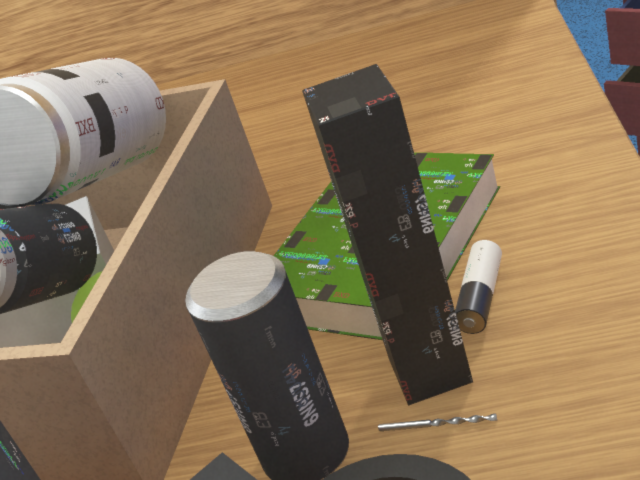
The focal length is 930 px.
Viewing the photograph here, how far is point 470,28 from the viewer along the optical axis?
0.95m

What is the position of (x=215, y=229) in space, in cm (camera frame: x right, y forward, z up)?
(-7.5, 66.6, 0.8)

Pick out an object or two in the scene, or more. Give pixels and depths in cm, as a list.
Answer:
- box [390,229]: 48.2 cm

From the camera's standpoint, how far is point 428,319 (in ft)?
1.70

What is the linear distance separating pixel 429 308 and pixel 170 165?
211 millimetres

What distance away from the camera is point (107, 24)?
102.0cm

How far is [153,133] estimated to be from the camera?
0.70m

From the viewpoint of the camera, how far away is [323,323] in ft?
2.05

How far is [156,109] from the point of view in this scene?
698 millimetres

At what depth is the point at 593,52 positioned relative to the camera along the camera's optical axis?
8.685 feet

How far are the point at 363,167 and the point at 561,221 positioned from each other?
0.800ft

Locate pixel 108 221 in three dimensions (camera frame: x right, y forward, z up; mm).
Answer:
(-184, 811, 16)

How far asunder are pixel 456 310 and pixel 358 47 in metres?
0.48

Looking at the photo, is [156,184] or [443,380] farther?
[156,184]

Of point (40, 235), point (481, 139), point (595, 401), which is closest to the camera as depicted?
point (595, 401)

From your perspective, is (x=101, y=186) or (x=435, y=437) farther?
(x=101, y=186)

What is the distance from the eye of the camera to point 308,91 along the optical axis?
18.69 inches

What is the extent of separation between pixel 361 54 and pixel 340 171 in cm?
53.9
